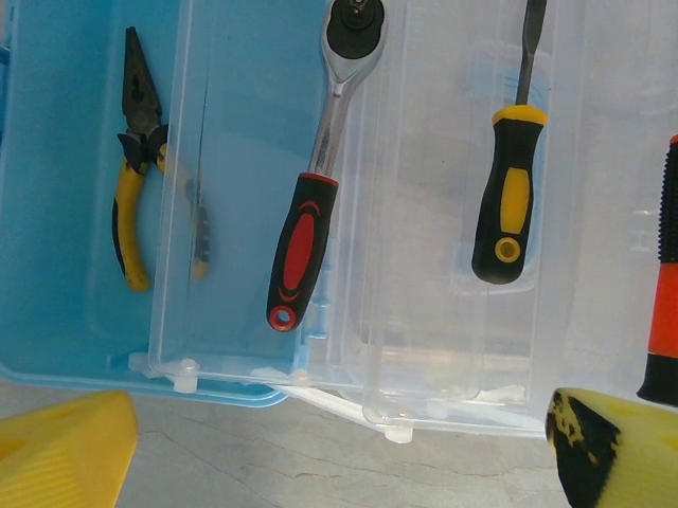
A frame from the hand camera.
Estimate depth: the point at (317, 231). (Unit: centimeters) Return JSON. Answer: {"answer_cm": 17.1}
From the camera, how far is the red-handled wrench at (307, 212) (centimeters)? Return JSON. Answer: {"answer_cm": 17.0}
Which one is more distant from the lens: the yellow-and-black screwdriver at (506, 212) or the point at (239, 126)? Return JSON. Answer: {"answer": "point at (239, 126)"}
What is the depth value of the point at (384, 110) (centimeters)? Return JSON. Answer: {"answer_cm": 26.1}
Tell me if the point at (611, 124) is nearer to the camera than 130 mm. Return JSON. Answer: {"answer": false}
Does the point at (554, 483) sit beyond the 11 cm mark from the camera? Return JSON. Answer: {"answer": true}
